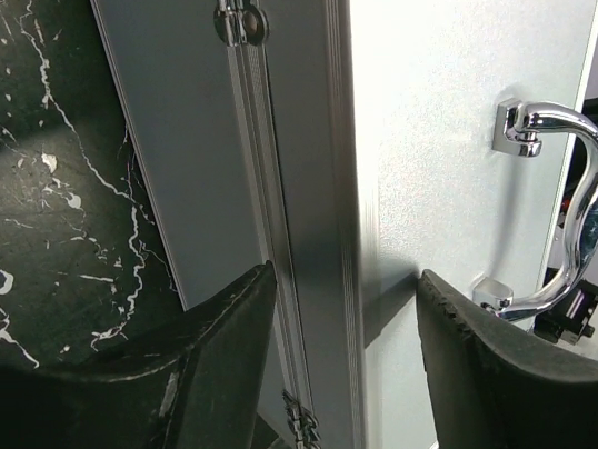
Measured left/right from the fingertips, the handle at pixel (x=522, y=121) sits 2.3 inches to the right.
With respect to the gripper tips, the lateral displacement of the hinge at pixel (x=302, y=421) is 0.7 inches to the left.
The forward offset of the handle at pixel (x=522, y=121) from the gripper's fingertips along the tool axis is 1.4 inches.
